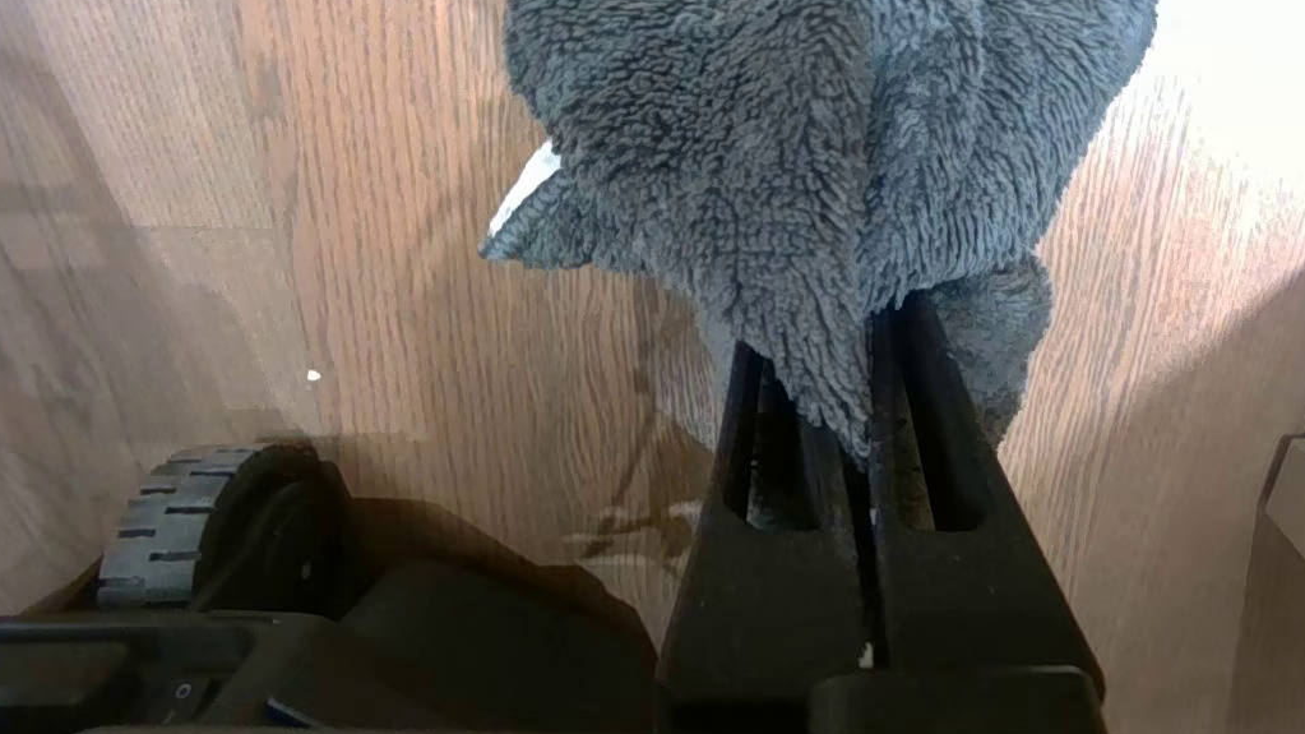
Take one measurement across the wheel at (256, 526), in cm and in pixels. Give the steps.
Actual size: about 13.3 cm
Opposite edges: (118, 525), (342, 527)
Size in pixels = sqrt((342 - 118)^2 + (527 - 525)^2) = 224 px
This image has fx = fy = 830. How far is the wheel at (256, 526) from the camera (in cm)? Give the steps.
Distance = focal length * actual size / size in pixels = 830 * 13.3 / 224 = 49.3 cm
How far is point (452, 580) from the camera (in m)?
0.55
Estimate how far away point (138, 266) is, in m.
0.50
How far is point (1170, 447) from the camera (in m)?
0.58
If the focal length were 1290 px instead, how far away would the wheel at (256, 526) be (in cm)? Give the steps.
Distance = focal length * actual size / size in pixels = 1290 * 13.3 / 224 = 76.6 cm
